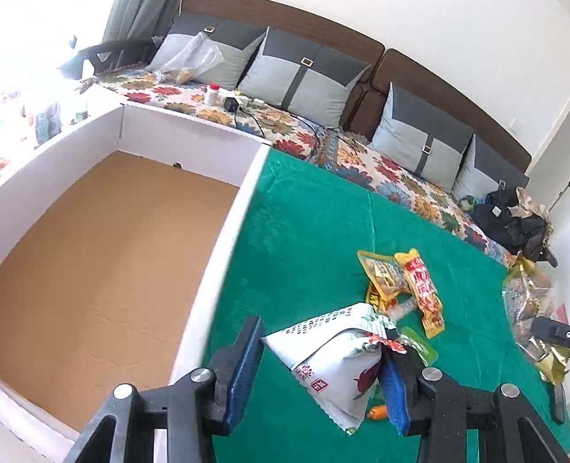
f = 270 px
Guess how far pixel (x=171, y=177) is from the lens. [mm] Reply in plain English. The depth is 448mm.
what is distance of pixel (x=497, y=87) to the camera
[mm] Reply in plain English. I'd estimate 1183mm.
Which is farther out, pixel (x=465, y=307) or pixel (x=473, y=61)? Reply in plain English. Pixel (x=473, y=61), by depth.
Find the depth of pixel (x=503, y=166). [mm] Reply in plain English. The depth is 1279mm.
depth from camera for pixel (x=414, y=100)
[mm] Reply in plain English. Estimated at 1248mm.
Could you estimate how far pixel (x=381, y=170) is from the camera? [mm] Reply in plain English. Around 1136mm.
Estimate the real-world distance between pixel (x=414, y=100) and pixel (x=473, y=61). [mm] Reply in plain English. Around 577mm.
